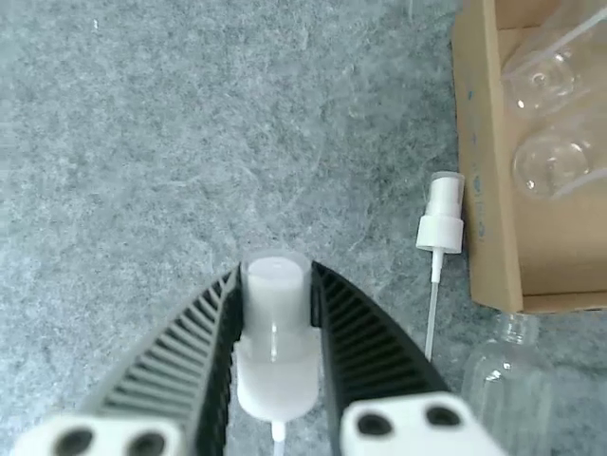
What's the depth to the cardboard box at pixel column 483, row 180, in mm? Roughly 208 millimetres.
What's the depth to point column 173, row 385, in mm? Roughly 88 millimetres.
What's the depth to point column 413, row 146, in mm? Roughly 237 millimetres.
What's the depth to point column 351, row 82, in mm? Roughly 242 millimetres.
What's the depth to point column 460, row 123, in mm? Roughly 233 millimetres.
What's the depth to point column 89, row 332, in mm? Roughly 248 millimetres.
